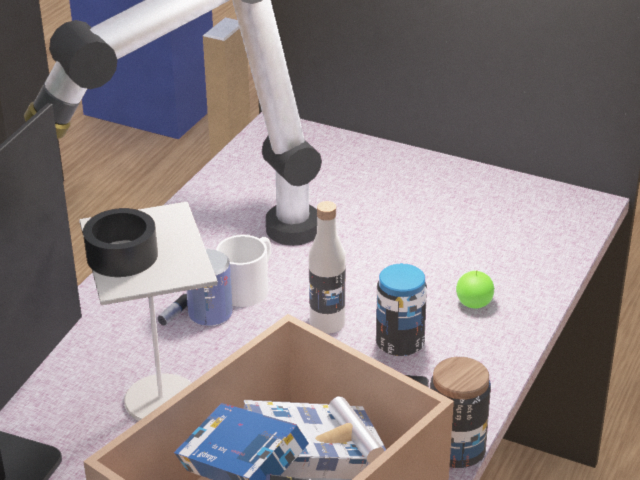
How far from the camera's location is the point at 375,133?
2750mm

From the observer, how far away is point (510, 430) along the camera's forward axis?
118.67 inches

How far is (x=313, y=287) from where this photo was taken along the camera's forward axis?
7.224 feet

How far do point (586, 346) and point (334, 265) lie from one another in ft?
2.739

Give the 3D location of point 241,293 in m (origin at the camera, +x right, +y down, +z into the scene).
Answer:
(-0.132, 0.090, 2.288)

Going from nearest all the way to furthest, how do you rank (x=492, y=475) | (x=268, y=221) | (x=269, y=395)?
(x=269, y=395) < (x=268, y=221) < (x=492, y=475)

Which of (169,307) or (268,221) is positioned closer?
(169,307)

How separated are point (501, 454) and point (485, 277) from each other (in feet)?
2.764

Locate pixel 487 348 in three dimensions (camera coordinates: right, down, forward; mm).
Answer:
(271, 175, 2209)

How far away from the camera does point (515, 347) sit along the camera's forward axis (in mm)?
2210

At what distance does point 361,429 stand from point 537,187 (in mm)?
910

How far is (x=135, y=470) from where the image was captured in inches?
72.54

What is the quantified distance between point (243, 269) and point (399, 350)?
0.295m

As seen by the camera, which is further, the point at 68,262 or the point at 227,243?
the point at 227,243

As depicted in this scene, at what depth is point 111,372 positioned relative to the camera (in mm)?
2169

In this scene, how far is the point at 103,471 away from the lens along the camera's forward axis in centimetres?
175.1

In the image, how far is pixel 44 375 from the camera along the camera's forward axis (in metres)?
2.164
